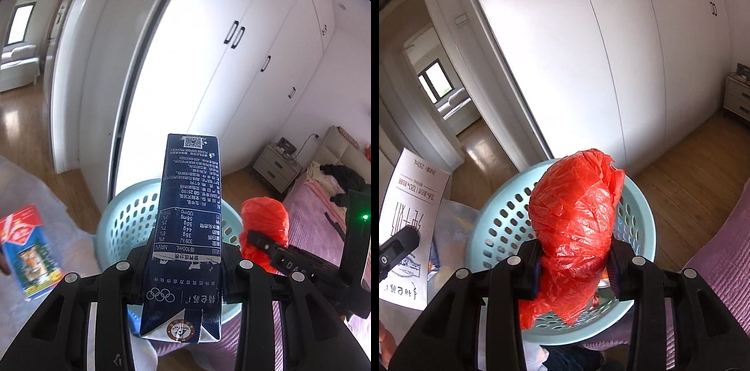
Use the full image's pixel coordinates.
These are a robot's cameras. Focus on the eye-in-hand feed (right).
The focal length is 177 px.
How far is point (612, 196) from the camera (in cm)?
9.4
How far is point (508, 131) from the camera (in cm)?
107.8
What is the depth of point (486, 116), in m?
0.939
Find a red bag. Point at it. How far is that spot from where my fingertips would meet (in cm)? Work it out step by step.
Where the fingertips would meet: at (578, 234), depth ≈ 12.9 cm
Red bag: at (577, 223), depth ≈ 8.3 cm
Forward = object depth - fingertip depth = 8.3 - 12.9 = -4.6 cm
Right of the fingertips ≈ -0.1 cm
Down from the fingertips ≈ -1.8 cm
Straight-line distance = sqrt(forward^2 + right^2 + down^2) = sqrt((-4.6)^2 + (-0.1)^2 + (-1.8)^2) = 4.9 cm
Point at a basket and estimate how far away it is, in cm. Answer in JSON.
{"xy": [646, 228], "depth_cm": 17.3}
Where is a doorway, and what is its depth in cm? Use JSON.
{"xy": [443, 94], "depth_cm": 339.6}
